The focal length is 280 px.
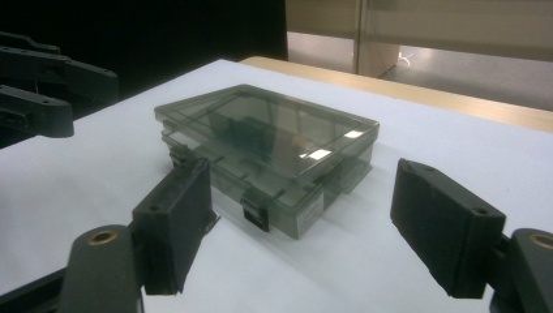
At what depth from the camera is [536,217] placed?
0.732 ft

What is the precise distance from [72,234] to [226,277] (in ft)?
0.536

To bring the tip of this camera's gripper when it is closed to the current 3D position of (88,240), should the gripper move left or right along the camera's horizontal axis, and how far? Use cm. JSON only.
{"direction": "left", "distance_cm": 5.0}

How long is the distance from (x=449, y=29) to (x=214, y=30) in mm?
1124

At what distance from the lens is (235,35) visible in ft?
3.647

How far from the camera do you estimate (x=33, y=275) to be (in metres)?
0.232

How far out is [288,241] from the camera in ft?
0.759

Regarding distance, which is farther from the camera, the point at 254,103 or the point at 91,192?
the point at 254,103

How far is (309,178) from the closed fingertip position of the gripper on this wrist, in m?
0.098

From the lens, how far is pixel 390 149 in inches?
12.33

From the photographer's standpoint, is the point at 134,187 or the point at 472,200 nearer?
the point at 472,200

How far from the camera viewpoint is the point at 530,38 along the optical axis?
3.914ft

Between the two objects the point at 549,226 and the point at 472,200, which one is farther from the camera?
the point at 549,226

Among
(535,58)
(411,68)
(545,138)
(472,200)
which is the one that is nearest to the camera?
(472,200)

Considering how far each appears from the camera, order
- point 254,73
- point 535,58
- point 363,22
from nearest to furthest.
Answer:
point 254,73, point 535,58, point 363,22

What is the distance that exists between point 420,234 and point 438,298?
0.445ft

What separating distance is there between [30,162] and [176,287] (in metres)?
0.424

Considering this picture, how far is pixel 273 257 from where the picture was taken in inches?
8.71

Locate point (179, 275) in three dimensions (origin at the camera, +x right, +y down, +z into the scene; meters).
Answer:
(-0.025, 0.031, 0.072)

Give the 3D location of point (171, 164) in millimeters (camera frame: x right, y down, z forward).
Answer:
(-124, 10, 337)

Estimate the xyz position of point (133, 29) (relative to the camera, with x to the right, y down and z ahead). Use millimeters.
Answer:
(-397, -354, 785)

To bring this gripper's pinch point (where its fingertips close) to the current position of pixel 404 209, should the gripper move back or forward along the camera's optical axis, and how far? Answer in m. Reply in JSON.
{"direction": "back", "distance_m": 0.020}

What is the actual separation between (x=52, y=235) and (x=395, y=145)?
36.0 cm

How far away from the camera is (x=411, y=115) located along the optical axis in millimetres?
362

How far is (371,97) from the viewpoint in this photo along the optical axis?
1.355ft

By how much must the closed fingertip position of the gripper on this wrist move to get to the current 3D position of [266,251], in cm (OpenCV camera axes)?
(-1.6, 6.9, 11.5)

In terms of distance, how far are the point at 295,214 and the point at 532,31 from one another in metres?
1.541
